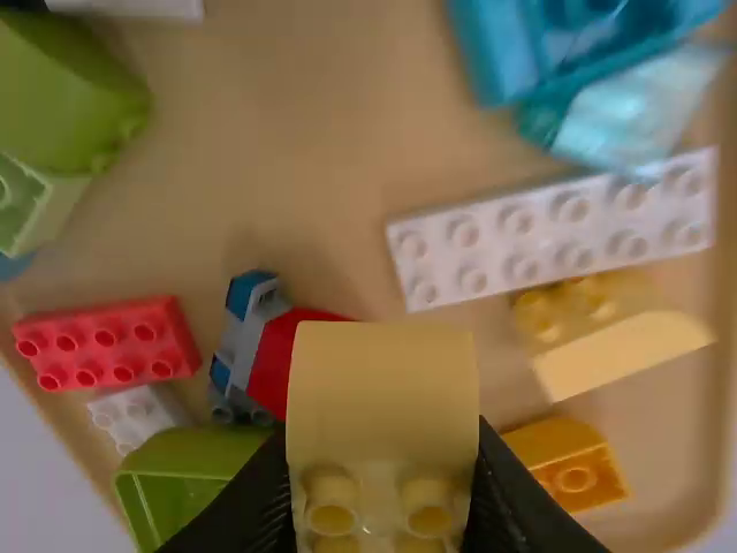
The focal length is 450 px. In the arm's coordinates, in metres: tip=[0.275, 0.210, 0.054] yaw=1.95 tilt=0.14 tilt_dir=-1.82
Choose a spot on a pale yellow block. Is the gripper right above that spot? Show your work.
Pale yellow block: pixel (381, 399)
Where the gripper would land: (380, 444)
Offset right in the image: about 0.001 m
Offset up in the image: about 0.020 m
Image right, in the arm's axes = (cos(yaw), sin(yaw)) = (cos(1.95), sin(1.95)) = (-0.370, 0.929)
Image up, in the arm's axes = (-sin(yaw), cos(yaw)) = (-0.929, -0.370)
Move = offset right * image right + offset up * image up = 0.001 * (-0.370, 0.929) + 0.020 * (-0.929, -0.370) = (-0.019, -0.006) m
Target = tip + move = (0.275, 0.210) + (-0.019, -0.006) = (0.256, 0.204) m
Distance to move = sqrt((-0.019)^2 + (-0.006)^2) = 0.01992 m
Lined up (within 0.02 m)? 0.01992 < 0.02, so yes
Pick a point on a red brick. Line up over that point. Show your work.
Red brick: pixel (108, 345)
Where the gripper would land: (380, 444)
Offset right in the image: about -0.113 m
Offset up in the image: about -0.019 m (as if seen from straight overhead; perspective puts the point's pixel above the landing spot)
Image right, in the arm's axes = (cos(yaw), sin(yaw)) = (cos(1.95), sin(1.95)) = (-0.370, 0.929)
Image up, in the arm's axes = (-sin(yaw), cos(yaw)) = (-0.929, -0.370)
Move = offset right * image right + offset up * image up = -0.113 * (-0.370, 0.929) + (-0.019) * (-0.929, -0.370) = (0.059, -0.098) m
Target = tip + move = (0.275, 0.210) + (0.059, -0.098) = (0.334, 0.112) m
Distance to move = sqrt(0.059^2 + (-0.098)^2) = 0.114 m
Lined up to begin with (within 0.02 m)? 0.114 >= 0.02, so no
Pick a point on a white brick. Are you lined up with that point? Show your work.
White brick: pixel (553, 232)
Where the gripper would land: (380, 444)
Offset right in the image: about 0.048 m
Offset up in the image: about 0.027 m
Image right, in the arm's axes = (cos(yaw), sin(yaw)) = (cos(1.95), sin(1.95)) = (-0.370, 0.929)
Image up, in the arm's axes = (-sin(yaw), cos(yaw)) = (-0.929, -0.370)
Move = offset right * image right + offset up * image up = 0.048 * (-0.370, 0.929) + 0.027 * (-0.929, -0.370) = (-0.043, 0.035) m
Target = tip + move = (0.275, 0.210) + (-0.043, 0.035) = (0.232, 0.245) m
Distance to move = sqrt((-0.043)^2 + 0.035^2) = 0.055 m
Lined up (within 0.02 m)? 0.055 >= 0.02, so no
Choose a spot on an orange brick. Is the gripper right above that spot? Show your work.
Orange brick: pixel (571, 463)
Where the gripper would land: (380, 444)
Offset right in the image: about 0.066 m
Offset up in the image: about -0.064 m
Image right, in the arm's axes = (cos(yaw), sin(yaw)) = (cos(1.95), sin(1.95)) = (-0.370, 0.929)
Image up, in the arm's axes = (-sin(yaw), cos(yaw)) = (-0.929, -0.370)
Move = offset right * image right + offset up * image up = 0.066 * (-0.370, 0.929) + (-0.064) * (-0.929, -0.370) = (0.035, 0.085) m
Target = tip + move = (0.275, 0.210) + (0.035, 0.085) = (0.310, 0.295) m
Distance to move = sqrt(0.035^2 + 0.085^2) = 0.092 m
Lined up (within 0.02 m)? 0.092 >= 0.02, so no
